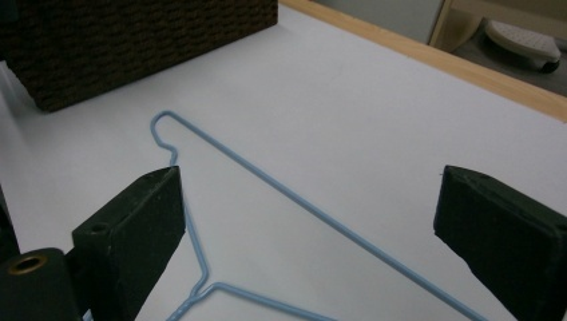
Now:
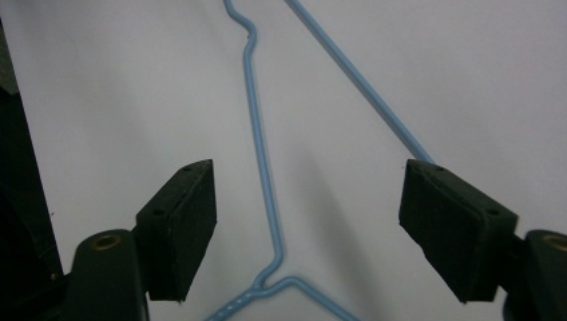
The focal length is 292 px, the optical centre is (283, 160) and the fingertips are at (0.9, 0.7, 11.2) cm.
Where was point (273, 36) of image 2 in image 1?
[191, 153]
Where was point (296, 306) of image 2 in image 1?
[222, 302]
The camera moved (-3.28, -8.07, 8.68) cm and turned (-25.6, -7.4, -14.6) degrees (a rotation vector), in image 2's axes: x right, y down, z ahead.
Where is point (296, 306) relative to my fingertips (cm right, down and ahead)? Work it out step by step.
In image 1: (222, 302)
Lens distortion: small
Corrected for the turn = (222, 302) rotated by (25.6, 7.4, 14.6) degrees = (250, 149)
Shift in y = 149 - 306 = -157 px
Pixels from centre = 149 - 160 = -11 px
Depth = (focal length · move down - pixels from centre · move ahead) / shift = (292 · (-8.07) - (-11) · 8.68) / (-157) = (-2356.44 - (-95.48)) / (-157) = -2260.96 / (-157) = 14.4 cm
Right of the camera = (x - centre x) · depth / focal length = (296 - 283) · 14.4 / 292 = 0.6 cm
Down from the camera = (y - centre y) · depth / focal length = (306 - 160) · 14.4 / 292 = 7.2 cm
Offset = (right, down, depth) - fingertips = (0.6, 7.2, 14.4) - (0.9, 0.7, 11.2) = (-0.3, 6.5, 3.2) cm
Would the fingertips close on that exact spot? no
